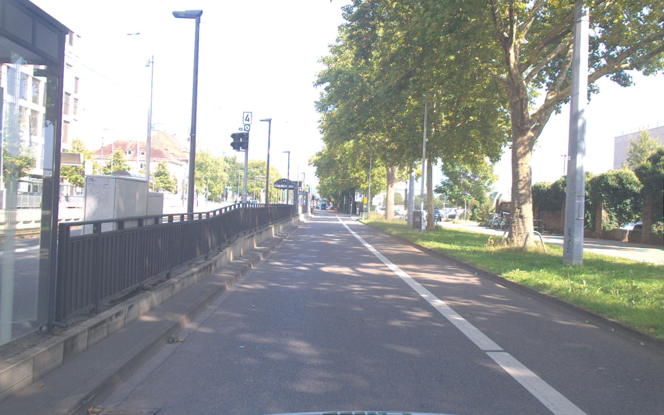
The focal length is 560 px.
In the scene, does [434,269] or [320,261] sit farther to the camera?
[320,261]

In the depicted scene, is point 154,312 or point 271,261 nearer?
point 154,312

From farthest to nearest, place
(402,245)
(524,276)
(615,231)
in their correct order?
(615,231) → (402,245) → (524,276)

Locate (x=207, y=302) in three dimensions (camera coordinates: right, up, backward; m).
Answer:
(-1.93, -1.39, -8.27)

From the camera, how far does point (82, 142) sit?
216ft

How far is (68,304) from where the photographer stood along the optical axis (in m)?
5.03

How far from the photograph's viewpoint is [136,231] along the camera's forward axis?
6.91 meters

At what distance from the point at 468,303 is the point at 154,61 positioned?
229 inches

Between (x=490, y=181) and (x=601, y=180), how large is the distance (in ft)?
147

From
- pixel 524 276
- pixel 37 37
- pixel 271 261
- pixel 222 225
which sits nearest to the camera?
pixel 37 37

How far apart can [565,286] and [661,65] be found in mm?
20211

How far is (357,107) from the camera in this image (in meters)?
34.1

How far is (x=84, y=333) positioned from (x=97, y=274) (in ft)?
2.45

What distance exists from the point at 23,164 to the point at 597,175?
3252 centimetres

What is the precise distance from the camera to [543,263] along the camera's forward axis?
1435 centimetres

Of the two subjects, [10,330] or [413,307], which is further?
[413,307]

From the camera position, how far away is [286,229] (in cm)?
3194

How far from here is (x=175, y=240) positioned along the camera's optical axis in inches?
346

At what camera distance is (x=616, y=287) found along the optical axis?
9.68 m

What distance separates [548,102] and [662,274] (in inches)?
326

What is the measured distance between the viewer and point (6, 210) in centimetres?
406

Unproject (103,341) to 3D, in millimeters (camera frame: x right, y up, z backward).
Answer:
(-2301, -1293, -5502)

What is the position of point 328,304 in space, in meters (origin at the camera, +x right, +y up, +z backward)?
(-0.14, -1.49, -8.72)
